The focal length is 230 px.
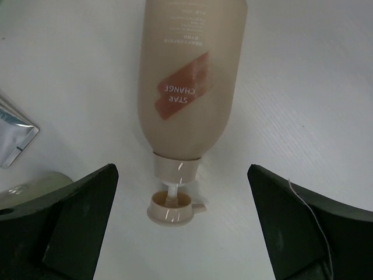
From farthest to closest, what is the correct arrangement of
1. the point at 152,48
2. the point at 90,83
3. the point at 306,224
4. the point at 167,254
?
the point at 167,254
the point at 90,83
the point at 152,48
the point at 306,224

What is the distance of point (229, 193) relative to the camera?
0.250 metres

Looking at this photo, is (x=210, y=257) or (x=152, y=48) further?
(x=210, y=257)

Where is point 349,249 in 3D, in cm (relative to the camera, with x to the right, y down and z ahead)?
(4.4, 2.9, 6.2)

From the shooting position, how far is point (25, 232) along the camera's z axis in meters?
0.064

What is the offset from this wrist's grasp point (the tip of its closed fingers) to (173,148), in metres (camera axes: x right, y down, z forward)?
(-0.010, -0.014, 0.044)

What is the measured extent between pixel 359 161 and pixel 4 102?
40.0 cm

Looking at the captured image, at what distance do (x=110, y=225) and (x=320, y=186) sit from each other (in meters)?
0.244

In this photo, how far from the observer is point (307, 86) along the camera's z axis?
21.9 cm

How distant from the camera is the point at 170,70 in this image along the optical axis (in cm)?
17.7

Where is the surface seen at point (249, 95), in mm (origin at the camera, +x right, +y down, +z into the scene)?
(62, -47, 229)

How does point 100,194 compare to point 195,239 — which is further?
point 195,239

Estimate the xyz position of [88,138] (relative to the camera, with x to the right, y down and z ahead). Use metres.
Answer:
(-0.115, -0.005, 0.264)

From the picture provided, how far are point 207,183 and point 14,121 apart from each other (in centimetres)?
23.7

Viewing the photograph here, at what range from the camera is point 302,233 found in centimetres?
8.5

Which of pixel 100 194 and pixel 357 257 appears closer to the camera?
pixel 357 257

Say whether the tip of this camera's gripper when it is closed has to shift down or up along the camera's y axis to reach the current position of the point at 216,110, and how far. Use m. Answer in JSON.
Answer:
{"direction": "up", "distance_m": 0.045}

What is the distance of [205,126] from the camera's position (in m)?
0.189

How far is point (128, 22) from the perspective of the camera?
0.235m

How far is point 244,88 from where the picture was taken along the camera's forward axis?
22.9 centimetres

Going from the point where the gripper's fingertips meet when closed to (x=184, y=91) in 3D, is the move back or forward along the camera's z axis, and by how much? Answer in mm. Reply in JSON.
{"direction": "forward", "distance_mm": 29}

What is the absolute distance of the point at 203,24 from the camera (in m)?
0.167

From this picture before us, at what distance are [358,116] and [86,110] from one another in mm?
284

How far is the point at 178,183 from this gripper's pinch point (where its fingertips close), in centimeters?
6.4

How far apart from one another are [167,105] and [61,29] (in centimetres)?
16.7

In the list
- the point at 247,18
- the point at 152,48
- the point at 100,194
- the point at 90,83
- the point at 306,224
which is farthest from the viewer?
the point at 90,83
